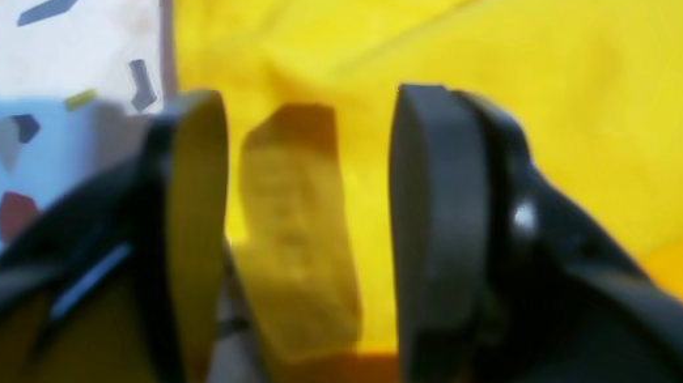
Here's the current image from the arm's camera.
Prompt: Estimate depth: pixel (363, 279). (Unit: cm)
Response: About 18.7 centimetres.

Prompt: what is distance of pixel (297, 60) to the camera
(Unit: cm)
Response: About 18.7 centimetres.

Prompt: Tell me the depth offset from pixel (452, 126) to pixel (364, 75). (Unit: cm)
Response: About 9.2 centimetres.

Prompt: I'm wondering how far pixel (352, 69) is from pixel (364, 75). (Unit: cm)
Response: About 0.4 centimetres.

Prompt: Camera-to-pixel (352, 69) range (cm)?
Response: About 18.7 centimetres.

Prompt: Let me know the depth of pixel (30, 109). (Unit: cm)
Response: About 19.8 centimetres.

Prompt: Give me the range from the camera to pixel (5, 177). (Unit: cm)
Response: About 19.6 centimetres.

Prompt: Please give distance of pixel (297, 60) from pixel (452, 126). (Unit: cm)
Response: About 10.1 centimetres.

